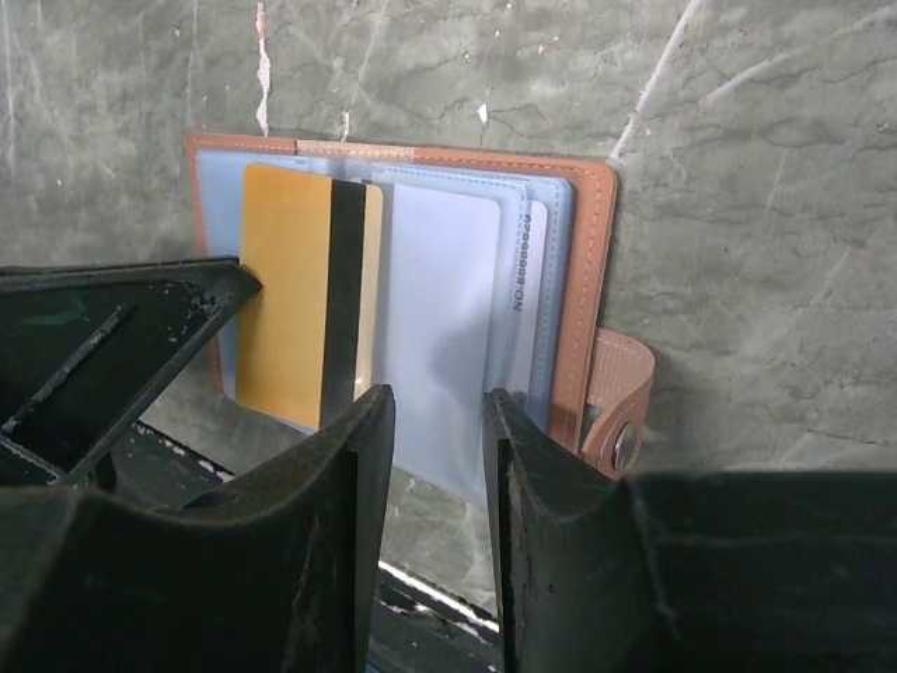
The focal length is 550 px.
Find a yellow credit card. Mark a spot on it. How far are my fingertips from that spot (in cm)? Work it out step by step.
Where the fingertips would meet: pixel (447, 395), depth ≈ 14.9 cm
Yellow credit card: pixel (313, 227), depth ≈ 17.1 cm
Ahead = object depth - fingertip depth = 17.1 - 14.9 = 2.2 cm
Right of the fingertips ≈ -4.2 cm
Down from the fingertips ≈ -4.9 cm
Total distance = √(ahead² + right² + down²) = √(2.2² + (-4.2)² + (-4.9)²) = 6.8 cm
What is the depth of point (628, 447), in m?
0.149
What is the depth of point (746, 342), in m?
0.126
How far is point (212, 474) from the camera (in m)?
0.264
